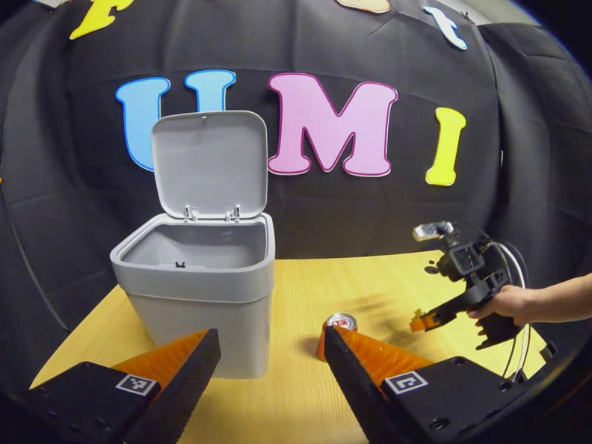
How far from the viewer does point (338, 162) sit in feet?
2.07

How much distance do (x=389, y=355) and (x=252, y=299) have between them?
173mm

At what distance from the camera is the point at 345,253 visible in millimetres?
810

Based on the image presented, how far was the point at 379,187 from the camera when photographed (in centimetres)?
69.1

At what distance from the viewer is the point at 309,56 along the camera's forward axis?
0.47 meters

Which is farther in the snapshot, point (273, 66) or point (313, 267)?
point (313, 267)

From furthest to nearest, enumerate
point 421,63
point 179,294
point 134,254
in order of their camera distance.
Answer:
point 421,63 > point 134,254 > point 179,294

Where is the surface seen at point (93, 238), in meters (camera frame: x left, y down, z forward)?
(0.704, 0.076, 0.614)

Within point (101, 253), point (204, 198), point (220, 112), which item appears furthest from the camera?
point (101, 253)

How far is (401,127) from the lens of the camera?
600mm

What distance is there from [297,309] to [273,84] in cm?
64.0

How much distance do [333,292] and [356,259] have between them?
22.2 centimetres

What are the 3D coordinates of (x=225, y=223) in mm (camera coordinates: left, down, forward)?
(124, 4, 406)

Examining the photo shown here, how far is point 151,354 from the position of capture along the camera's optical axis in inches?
3.57

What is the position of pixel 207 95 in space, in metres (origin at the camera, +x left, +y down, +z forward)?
(0.210, -0.354, 0.479)

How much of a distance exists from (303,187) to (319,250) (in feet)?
0.84

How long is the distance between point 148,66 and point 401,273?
3.369 feet

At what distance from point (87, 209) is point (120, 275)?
61.7 cm

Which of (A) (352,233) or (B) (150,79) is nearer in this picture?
(B) (150,79)

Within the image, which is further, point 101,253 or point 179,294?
point 101,253

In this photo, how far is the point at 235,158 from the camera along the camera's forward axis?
14.31 inches

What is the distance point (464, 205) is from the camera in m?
0.80

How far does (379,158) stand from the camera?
0.64 metres
